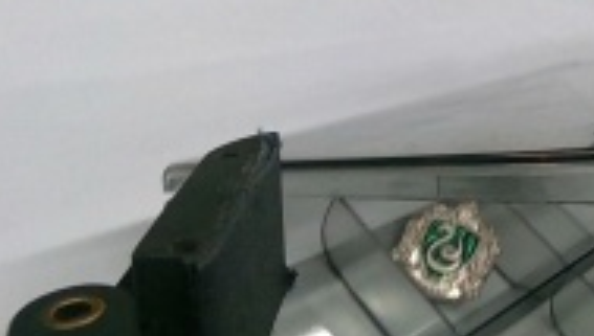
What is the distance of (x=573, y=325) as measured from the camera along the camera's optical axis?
0.234 metres

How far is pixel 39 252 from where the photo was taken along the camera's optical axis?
204mm

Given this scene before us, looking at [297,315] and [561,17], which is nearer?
[297,315]

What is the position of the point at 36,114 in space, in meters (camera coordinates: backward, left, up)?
(-0.242, 0.085, 0.018)

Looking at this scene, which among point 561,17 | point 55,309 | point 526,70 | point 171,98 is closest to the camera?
point 55,309

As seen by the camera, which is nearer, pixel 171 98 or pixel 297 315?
pixel 297 315

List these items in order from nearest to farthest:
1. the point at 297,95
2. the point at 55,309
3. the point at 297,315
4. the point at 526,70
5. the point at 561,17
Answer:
the point at 55,309, the point at 297,315, the point at 297,95, the point at 526,70, the point at 561,17

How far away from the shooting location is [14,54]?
260 millimetres

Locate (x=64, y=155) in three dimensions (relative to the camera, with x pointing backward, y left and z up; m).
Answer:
(-0.232, 0.073, 0.004)

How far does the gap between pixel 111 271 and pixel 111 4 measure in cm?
13.8

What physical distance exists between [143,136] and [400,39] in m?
0.159

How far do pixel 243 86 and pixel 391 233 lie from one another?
0.090m

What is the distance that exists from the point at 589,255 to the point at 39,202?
0.200 m

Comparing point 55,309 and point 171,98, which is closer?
point 55,309

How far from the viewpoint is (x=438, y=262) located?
0.767 feet

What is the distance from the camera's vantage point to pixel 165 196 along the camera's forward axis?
232 mm

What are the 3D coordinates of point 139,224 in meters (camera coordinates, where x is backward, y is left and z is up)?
(-0.221, 0.047, -0.017)

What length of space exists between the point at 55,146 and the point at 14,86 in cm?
3.1

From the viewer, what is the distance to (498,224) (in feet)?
0.841

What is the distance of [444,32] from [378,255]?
182 mm

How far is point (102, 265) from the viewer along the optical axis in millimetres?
207

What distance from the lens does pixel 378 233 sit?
241mm

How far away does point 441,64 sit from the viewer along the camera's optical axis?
13.62 inches
